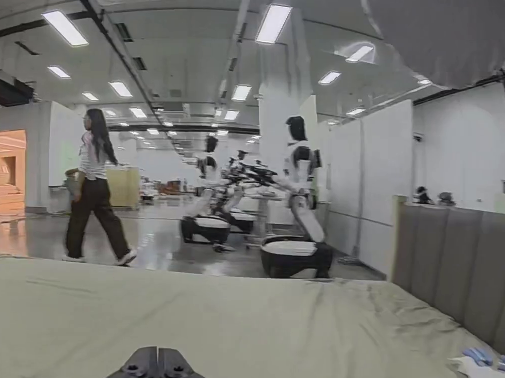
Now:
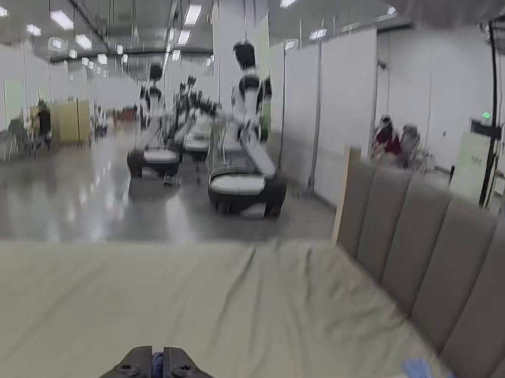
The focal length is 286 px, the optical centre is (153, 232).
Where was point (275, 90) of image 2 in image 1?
[323, 161]
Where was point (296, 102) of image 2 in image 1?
[339, 175]
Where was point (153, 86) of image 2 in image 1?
[208, 156]
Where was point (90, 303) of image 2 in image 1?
[188, 311]
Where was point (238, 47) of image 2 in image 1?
[290, 120]
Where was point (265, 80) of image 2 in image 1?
[315, 151]
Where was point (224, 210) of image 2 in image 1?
[275, 272]
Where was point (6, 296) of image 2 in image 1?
[100, 300]
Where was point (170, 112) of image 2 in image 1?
[219, 184]
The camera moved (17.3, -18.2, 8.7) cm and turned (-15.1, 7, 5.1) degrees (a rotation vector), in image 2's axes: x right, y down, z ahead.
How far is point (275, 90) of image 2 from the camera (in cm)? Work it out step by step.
Match in image 1: (323, 161)
Lens distortion: too large to triangulate
Depth by eye: about 386.0 cm
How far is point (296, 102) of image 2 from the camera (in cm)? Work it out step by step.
Match in image 1: (339, 175)
Lens distortion: too large to triangulate
Depth by eye: about 327.6 cm
